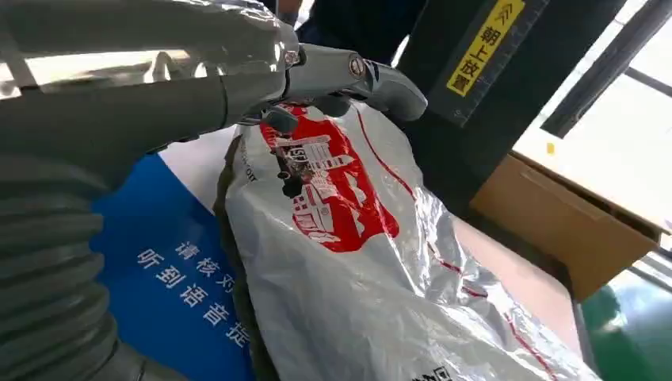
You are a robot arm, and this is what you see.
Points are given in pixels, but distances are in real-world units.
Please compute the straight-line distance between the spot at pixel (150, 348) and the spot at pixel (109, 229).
8.4 cm or so.
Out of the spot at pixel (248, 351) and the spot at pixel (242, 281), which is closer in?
It looks like the spot at pixel (248, 351) is nearer.
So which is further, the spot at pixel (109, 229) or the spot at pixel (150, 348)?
the spot at pixel (109, 229)
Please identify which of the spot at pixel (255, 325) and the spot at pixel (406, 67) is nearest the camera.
That's the spot at pixel (255, 325).
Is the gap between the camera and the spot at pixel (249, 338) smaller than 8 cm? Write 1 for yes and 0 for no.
0
